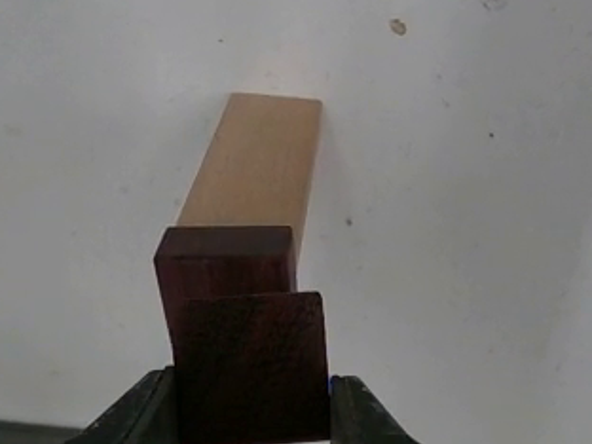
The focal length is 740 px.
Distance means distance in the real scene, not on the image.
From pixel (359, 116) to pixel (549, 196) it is 2.8in.
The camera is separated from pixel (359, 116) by 9.8in.
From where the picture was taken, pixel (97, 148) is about 10.4in away.
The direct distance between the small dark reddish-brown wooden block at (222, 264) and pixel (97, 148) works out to 4.8in.
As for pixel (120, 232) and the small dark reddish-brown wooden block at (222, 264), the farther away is pixel (120, 232).
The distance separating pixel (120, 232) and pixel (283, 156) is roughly 3.9in.
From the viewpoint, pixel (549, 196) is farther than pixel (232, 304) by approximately 4.6in.
